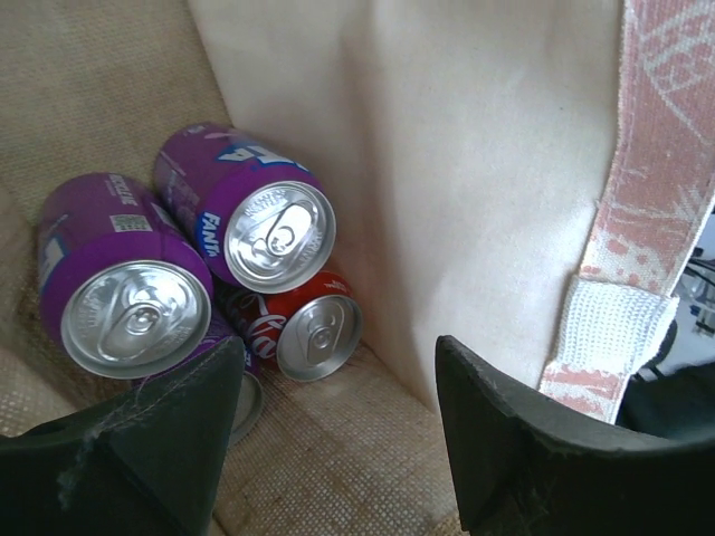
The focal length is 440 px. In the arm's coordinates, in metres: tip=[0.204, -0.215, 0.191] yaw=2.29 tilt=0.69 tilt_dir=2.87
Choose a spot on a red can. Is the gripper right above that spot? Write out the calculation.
Red can: at (304, 329)
Going straight down, the gripper lands at: (260, 272)
Gap right in the image ≈ 0.020 m
Gap up in the image ≈ -0.040 m
Image right, in the arm's axes = (cos(yaw), sin(yaw)) = (cos(2.29), sin(2.29)) = (-0.659, 0.752)
Image up, in the arm's axes = (-sin(yaw), cos(yaw)) = (-0.752, -0.659)
Move = gap right × image right + gap up × image up = 0.020 × (-0.659, 0.752) + (-0.040) × (-0.752, -0.659) = (0.017, 0.041) m
Target = tip + move = (0.204, -0.215) + (0.017, 0.041) = (0.221, -0.174) m
Distance to move = √(0.017² + 0.041²) = 0.044 m
Lined up (within 0.02 m)? 0.044 ≥ 0.02, so no
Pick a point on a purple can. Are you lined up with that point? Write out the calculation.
Purple can: at (254, 211)
Going straight down, the gripper lands at: (260, 272)
Gap right in the image ≈ 0.000 m
Gap up in the image ≈ 0.029 m
Image right, in the arm's axes = (cos(yaw), sin(yaw)) = (cos(2.29), sin(2.29)) = (-0.659, 0.752)
Image up, in the arm's axes = (-sin(yaw), cos(yaw)) = (-0.752, -0.659)
Move = gap right × image right + gap up × image up = 0.000 × (-0.659, 0.752) + 0.029 × (-0.752, -0.659) = (-0.022, -0.019) m
Target = tip + move = (0.204, -0.215) + (-0.022, -0.019) = (0.182, -0.234) m
Distance to move = √((-0.022)² + (-0.019)²) = 0.029 m
Lined up (within 0.02 m)? 0.029 ≥ 0.02, so no
